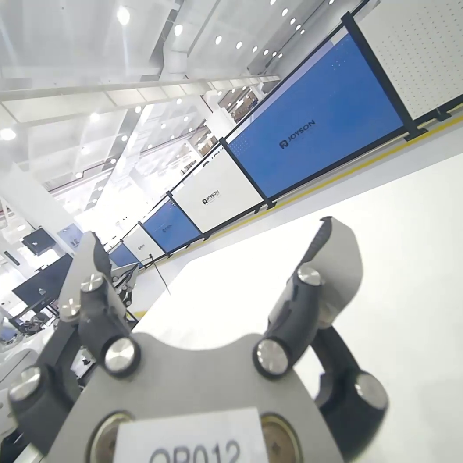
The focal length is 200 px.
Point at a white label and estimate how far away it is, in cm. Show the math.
Location: (229, 436)
Edges: (117, 435), (262, 435)
Size in the image = 262 − 117 = 145 px
True size ≈ 3.2 cm
Distance from the camera = focal length × true size / size in the image = 200 × 3.2 / 145 = 4.4 cm
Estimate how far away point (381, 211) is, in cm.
34.1
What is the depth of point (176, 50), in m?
4.110
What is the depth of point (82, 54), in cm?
318.3
